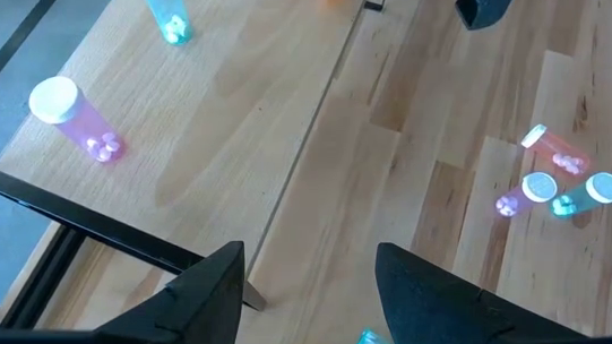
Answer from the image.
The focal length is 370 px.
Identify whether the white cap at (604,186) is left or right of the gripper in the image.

right

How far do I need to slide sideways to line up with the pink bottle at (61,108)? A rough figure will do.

left 127 mm

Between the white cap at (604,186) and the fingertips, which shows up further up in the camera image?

the white cap at (604,186)

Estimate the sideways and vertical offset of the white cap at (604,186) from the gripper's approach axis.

right 264 mm; down 42 mm

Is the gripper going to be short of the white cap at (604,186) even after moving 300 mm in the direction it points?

no

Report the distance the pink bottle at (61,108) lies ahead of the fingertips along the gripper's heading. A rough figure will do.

99 mm

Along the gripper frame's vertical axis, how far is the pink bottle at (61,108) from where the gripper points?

up 34 mm

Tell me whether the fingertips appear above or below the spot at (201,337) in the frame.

above

